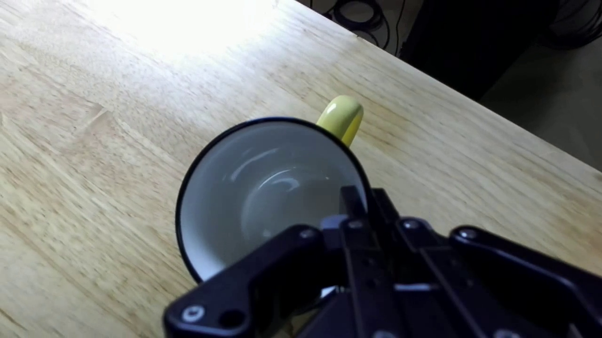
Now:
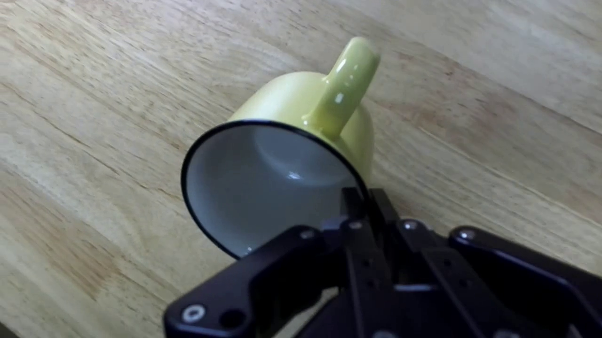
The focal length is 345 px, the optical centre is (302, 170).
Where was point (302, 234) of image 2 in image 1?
on the gripper
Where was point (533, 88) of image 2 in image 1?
hidden
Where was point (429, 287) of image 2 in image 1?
on the gripper
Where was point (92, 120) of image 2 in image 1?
[39, 293]
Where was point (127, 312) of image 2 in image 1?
out of view
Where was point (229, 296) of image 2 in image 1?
on the gripper
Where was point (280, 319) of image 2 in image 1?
on the gripper
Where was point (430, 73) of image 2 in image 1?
hidden
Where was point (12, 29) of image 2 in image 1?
out of view
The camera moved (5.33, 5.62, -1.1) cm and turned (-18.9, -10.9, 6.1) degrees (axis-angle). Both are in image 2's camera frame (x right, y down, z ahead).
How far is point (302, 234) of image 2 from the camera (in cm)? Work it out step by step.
Same point in image 1: it moves with the camera, so can't triangulate
Estimated depth ≈ 11.9 cm
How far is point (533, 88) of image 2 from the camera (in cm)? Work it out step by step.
Same point in image 1: hidden, so can't triangulate
Estimated depth ≈ 23.2 cm
